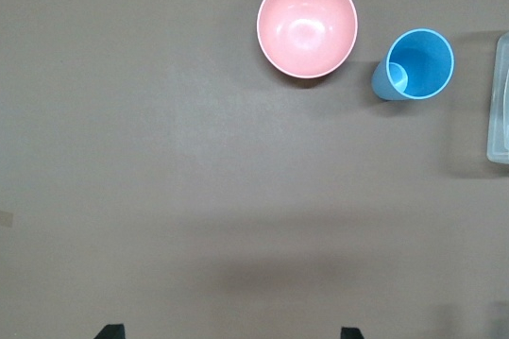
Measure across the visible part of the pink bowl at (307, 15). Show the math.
True span ≈ 13.6 cm
Edge pixels: (257, 25), (357, 25)
Span in the image = 357 - 257 = 100 px
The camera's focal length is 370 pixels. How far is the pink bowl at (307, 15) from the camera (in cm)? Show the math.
Depth = focal length × true span / span in the image = 370 × 13.6 / 100 = 50.3 cm
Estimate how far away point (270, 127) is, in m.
0.558
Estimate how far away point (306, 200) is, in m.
0.572
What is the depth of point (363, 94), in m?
0.553
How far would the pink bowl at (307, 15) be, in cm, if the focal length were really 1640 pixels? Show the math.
Depth = focal length × true span / span in the image = 1640 × 13.6 / 100 = 223.0 cm
